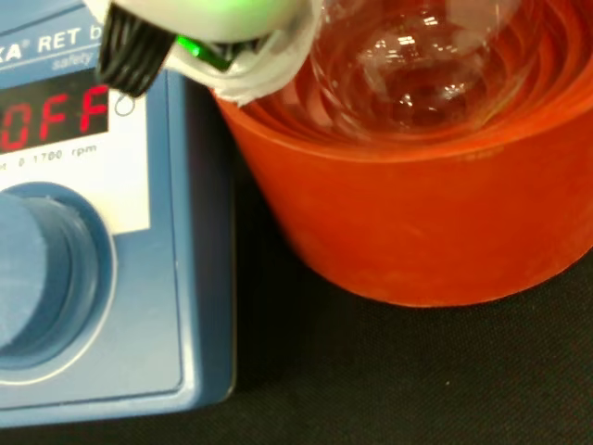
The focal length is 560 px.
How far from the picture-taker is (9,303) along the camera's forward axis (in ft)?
0.33

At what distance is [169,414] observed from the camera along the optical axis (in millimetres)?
131

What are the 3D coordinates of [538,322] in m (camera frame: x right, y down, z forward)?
(0.051, 0.021, 0.122)

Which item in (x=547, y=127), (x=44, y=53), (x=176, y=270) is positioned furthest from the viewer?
(x=44, y=53)

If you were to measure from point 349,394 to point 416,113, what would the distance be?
63mm

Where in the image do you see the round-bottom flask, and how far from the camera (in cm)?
(417,64), 12.3 cm

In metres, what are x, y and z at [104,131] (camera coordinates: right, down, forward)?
(-0.041, -0.019, 0.120)

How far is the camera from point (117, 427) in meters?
0.13

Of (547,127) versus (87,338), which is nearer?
(547,127)

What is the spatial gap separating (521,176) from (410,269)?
0.03m

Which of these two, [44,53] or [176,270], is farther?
[44,53]

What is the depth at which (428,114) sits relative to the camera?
12.4 cm

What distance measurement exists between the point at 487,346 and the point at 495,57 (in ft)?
0.20

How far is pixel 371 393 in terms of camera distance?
122mm

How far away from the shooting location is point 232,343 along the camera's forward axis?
11.9 cm

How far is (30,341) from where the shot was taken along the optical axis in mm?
104

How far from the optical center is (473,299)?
125 millimetres
